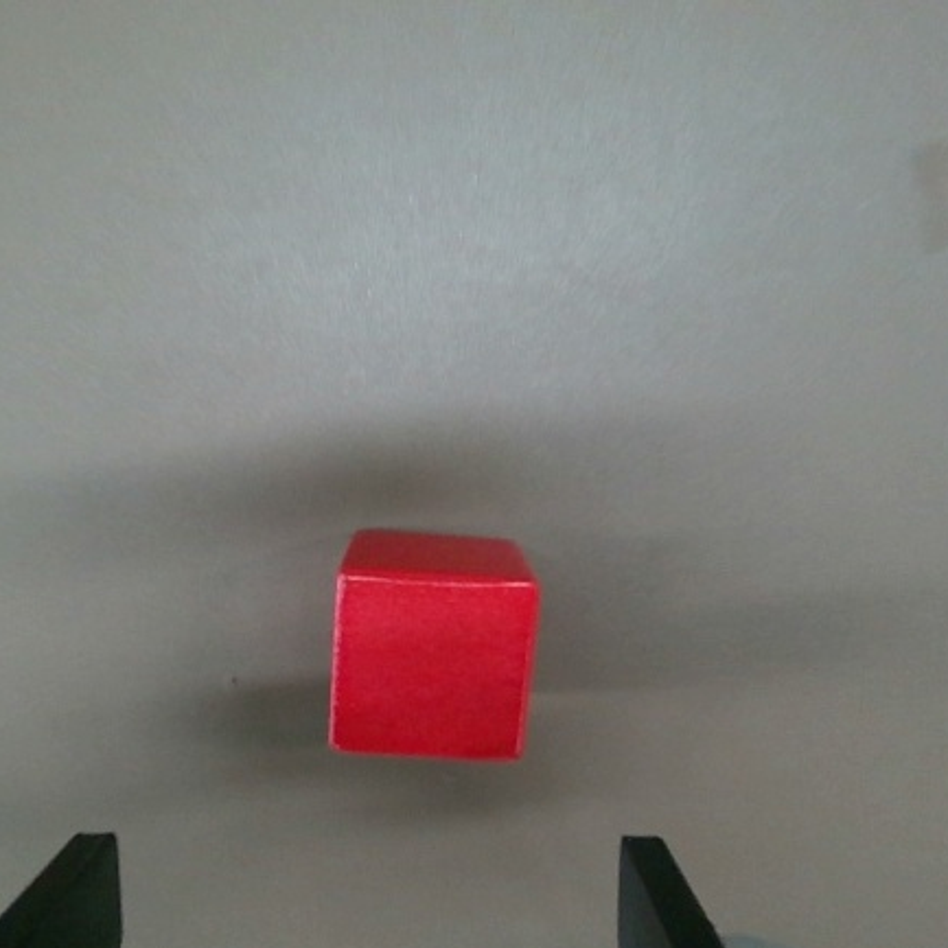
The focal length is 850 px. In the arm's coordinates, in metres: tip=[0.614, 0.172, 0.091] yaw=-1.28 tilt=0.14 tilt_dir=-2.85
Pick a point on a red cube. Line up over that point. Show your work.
Red cube: at (434, 611)
Spot straight below the gripper: (384, 728)
Offset right in the image ≈ 0.013 m
Offset up in the image ≈ 0.030 m
Image right, in the arm's axes = (cos(yaw), sin(yaw)) = (cos(-1.28), sin(-1.28)) = (0.287, -0.958)
Image up, in the arm's axes = (-sin(yaw), cos(yaw)) = (0.958, 0.287)
Move = offset right × image right + offset up × image up = 0.013 × (0.287, -0.958) + 0.030 × (0.958, 0.287) = (0.032, -0.004) m
New position = tip + move = (0.614, 0.172) + (0.032, -0.004) = (0.646, 0.168) m
Distance to move = √(0.032² + (-0.004)²) = 0.032 m
Lined up already (within 0.02 m)? 0.032 ≥ 0.02, so no
